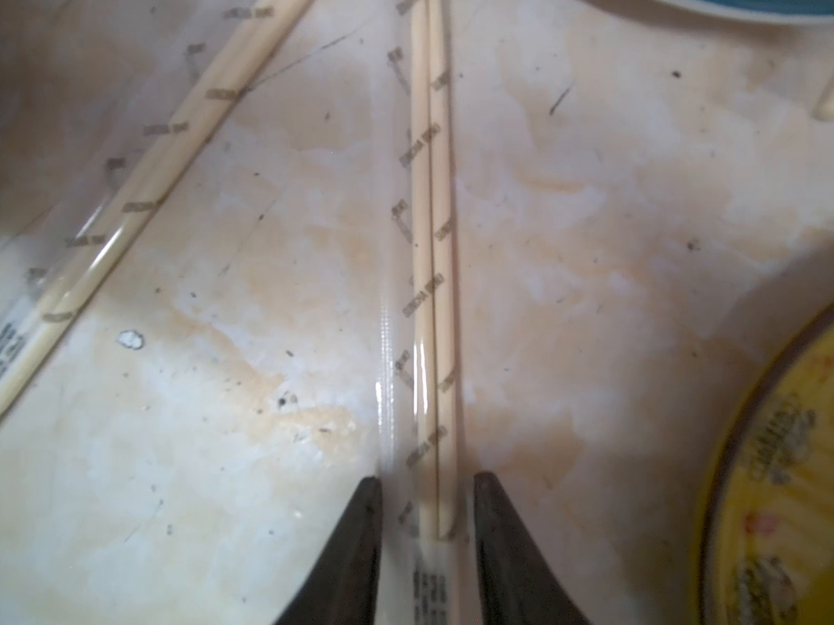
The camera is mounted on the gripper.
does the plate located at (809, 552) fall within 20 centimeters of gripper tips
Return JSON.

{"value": true}

